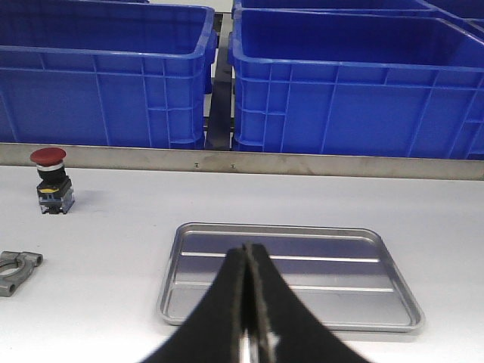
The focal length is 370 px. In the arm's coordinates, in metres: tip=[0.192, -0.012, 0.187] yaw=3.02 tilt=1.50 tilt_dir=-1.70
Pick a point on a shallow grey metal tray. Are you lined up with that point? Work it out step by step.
Shallow grey metal tray: at (340, 270)
Where the gripper would land if lowered vertically: below the picture
Error right in the picture: about 0.102 m
Error up in the picture: about 0.220 m
Picture right, in the arm's axes = (cos(yaw), sin(yaw)) = (cos(3.02), sin(3.02)) = (-0.993, 0.121)
Picture up, in the arm's axes = (-sin(yaw), cos(yaw)) = (-0.121, -0.993)
Move = error right * picture right + error up * picture up = 0.102 * (-0.993, 0.121) + 0.220 * (-0.121, -0.993) = (-0.128, -0.206) m
Goal = tip + move = (0.192, -0.012) + (-0.128, -0.206) = (0.064, -0.218) m
Distance to move = sqrt((-0.128)^2 + (-0.206)^2) = 0.243 m
Lined up (within 0.02 m)? 0.243 >= 0.02, so no
